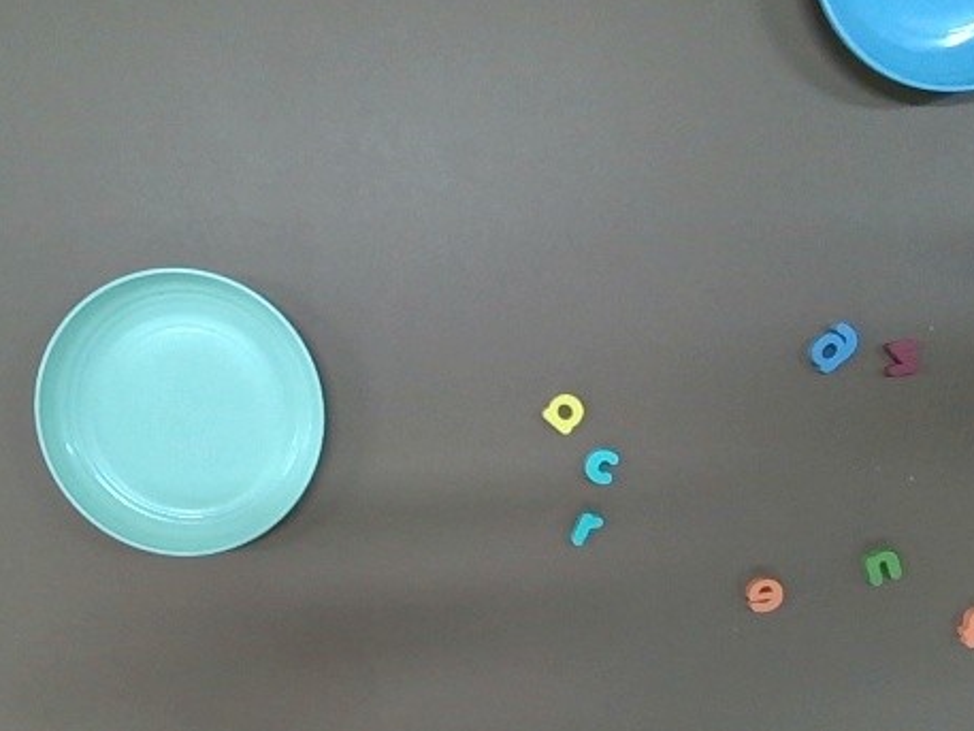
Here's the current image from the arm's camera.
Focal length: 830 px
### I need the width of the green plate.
196 mm

